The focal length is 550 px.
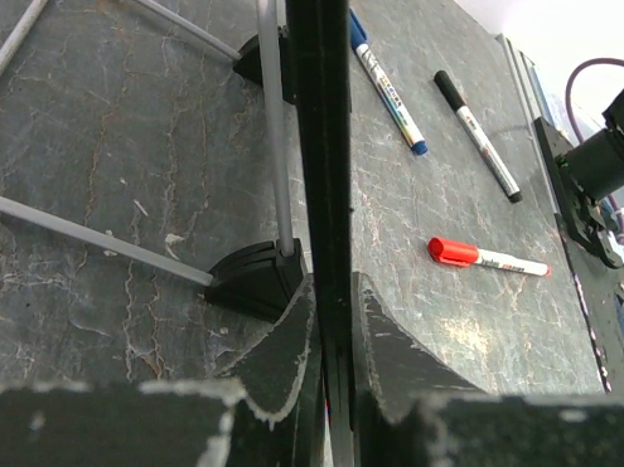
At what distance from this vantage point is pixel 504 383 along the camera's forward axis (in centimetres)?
31.3

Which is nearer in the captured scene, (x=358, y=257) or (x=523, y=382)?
(x=358, y=257)

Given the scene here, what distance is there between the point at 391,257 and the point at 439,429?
27.4 centimetres

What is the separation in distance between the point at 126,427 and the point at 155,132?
8.75 inches

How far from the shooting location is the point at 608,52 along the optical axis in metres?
0.795

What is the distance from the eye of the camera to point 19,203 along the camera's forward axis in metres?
0.187

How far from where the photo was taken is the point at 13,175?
0.194m

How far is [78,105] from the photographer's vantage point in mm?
227

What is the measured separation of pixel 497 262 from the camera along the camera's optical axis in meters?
0.372

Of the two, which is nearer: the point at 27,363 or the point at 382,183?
the point at 27,363

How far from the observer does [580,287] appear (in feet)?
1.505

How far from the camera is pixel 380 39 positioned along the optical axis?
1.542 ft

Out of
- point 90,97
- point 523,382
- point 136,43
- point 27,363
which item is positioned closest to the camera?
point 27,363

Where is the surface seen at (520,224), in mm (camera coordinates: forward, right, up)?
(447, 175, 7)

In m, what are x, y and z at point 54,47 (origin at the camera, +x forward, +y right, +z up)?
(0.235, -0.109, 0.079)

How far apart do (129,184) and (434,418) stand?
20.4cm

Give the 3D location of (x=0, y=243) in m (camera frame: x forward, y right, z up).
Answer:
(0.179, -0.098, -0.003)

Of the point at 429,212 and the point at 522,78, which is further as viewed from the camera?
the point at 522,78

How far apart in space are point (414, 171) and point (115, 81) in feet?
0.682

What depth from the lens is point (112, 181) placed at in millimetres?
218

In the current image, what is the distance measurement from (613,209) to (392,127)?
0.394 meters

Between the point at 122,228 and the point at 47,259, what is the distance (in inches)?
1.22

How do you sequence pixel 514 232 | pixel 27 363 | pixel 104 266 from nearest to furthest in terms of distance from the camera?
pixel 27 363 < pixel 104 266 < pixel 514 232
